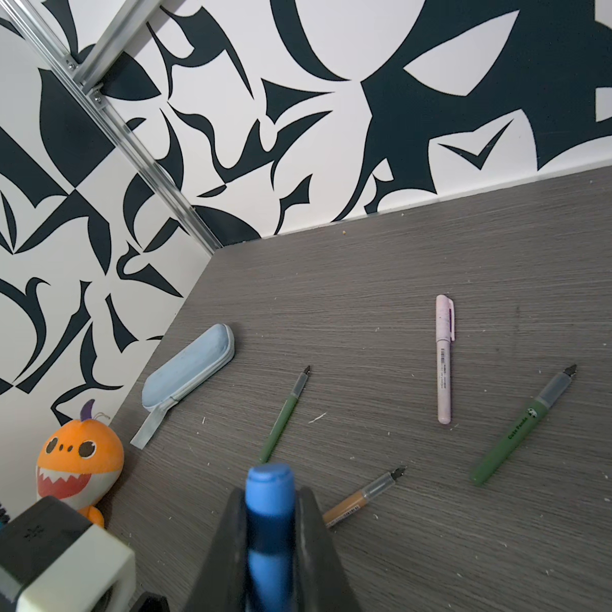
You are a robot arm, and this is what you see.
Relative to the end effector, the orange-brown pen at (364, 495) falls on the right.
The pink pen at (444, 360) lies ahead of the gripper tips, along the gripper axis, by 22 centimetres.
To line the gripper up with the pink pen at (444, 360), it needs to move 17 centimetres to the right.
To line up on the blue pen cap at (269, 484), the camera view shows the gripper should go up.
In camera coordinates, the orange-brown pen at (364, 495) has a depth of 31 centimetres.
